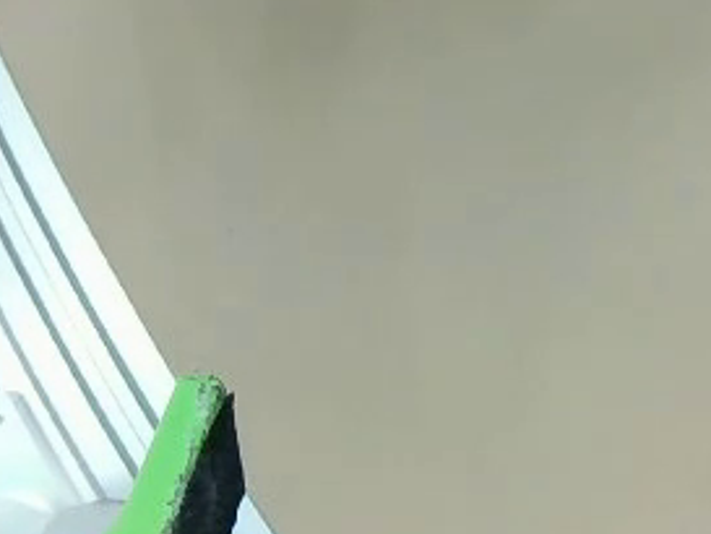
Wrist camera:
### Under 300 mm from the camera, the spot at (493,196)?
Nope.

### How far into the scene is the spot at (457,425), counting from the camera?
~416 mm.

### Along the viewing direction, how far away is the spot at (553,6)?
~419 mm.

### Work out how far the spot at (688,399) is from the camera's viewpoint.
~400 mm.

### What's the camera depth reading for the spot at (204,136)?
~442 mm.

### What distance separates the spot at (53,61) from the camera?
~458 mm.

